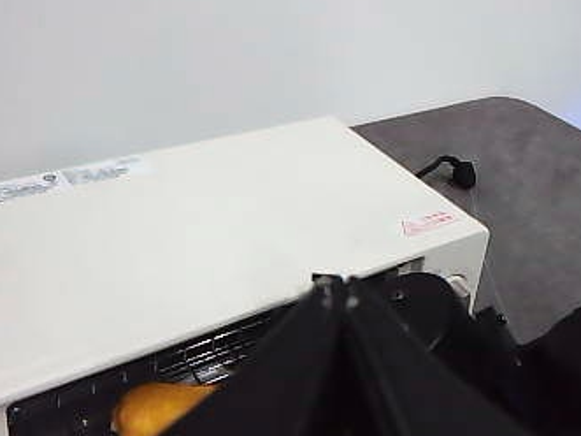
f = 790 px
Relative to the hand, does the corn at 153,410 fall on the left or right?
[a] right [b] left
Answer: [b]
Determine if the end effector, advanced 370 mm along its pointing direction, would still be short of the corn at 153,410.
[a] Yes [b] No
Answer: [b]
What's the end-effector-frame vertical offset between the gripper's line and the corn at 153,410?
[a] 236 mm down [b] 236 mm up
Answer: [a]
